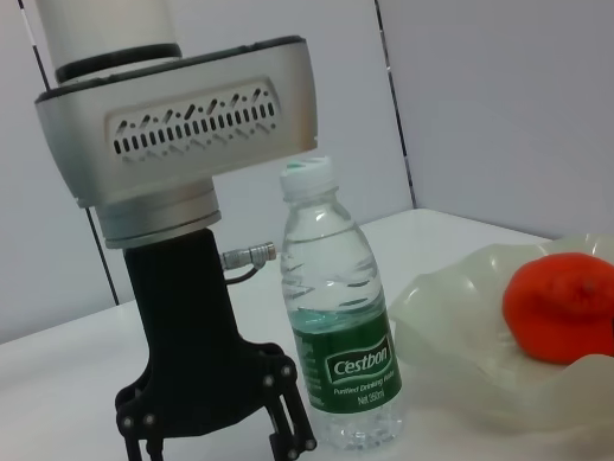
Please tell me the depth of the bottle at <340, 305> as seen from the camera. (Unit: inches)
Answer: 16.4
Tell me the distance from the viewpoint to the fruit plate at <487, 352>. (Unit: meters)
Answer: 0.513
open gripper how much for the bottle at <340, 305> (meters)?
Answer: 0.058
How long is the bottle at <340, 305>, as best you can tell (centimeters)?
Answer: 17.9
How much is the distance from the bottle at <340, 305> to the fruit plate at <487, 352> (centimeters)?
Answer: 15.6
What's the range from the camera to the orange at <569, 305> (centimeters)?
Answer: 45.6
